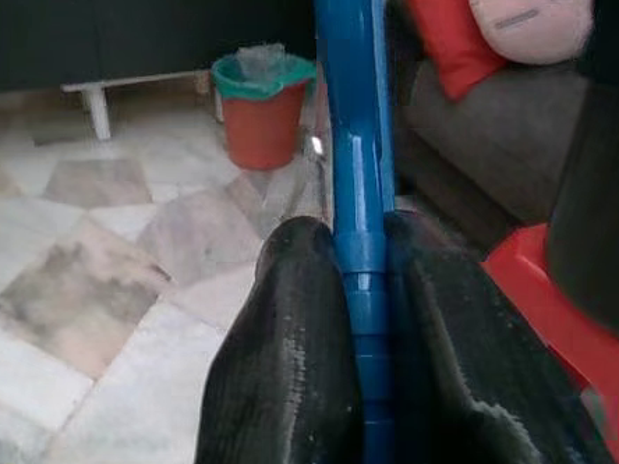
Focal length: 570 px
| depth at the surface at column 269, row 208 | 142.0 cm |
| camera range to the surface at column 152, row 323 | 107.2 cm |
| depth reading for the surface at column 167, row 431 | 88.6 cm |
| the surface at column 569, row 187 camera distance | 55.8 cm |
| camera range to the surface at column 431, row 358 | 6.3 cm |
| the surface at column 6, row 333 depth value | 102.7 cm |
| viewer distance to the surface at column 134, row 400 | 92.7 cm |
